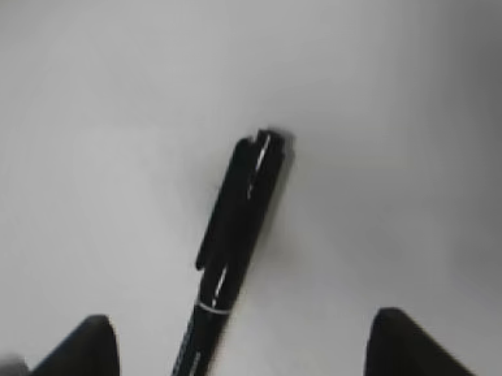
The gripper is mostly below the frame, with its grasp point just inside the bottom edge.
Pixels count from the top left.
offset from gripper axis to the pen (cm) = 0.5 to the right, then 2.2 up
tool tip to the pen along axis (cm) = 5.6
